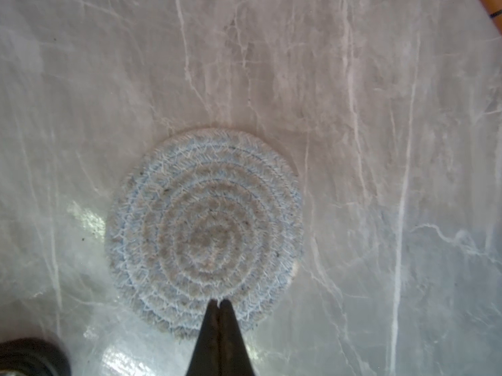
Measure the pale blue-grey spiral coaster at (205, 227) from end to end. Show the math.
Physical span ≈ 10.6 cm
Opposite edges: (142, 317), (271, 148)
Apparent span = √((271 - 142)² + (317 - 148)²) = 213 px
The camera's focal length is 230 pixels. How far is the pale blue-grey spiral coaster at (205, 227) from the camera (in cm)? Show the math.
Distance from the camera = focal length · physical span / apparent span = 230 · 10.6 / 213 = 11.4 cm
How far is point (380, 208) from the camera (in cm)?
13.9
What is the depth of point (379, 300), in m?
0.144
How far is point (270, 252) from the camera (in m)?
0.123
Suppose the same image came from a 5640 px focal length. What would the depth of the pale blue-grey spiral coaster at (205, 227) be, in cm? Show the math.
Distance from the camera = focal length · physical span / apparent span = 5640 · 10.6 / 213 = 280.7 cm
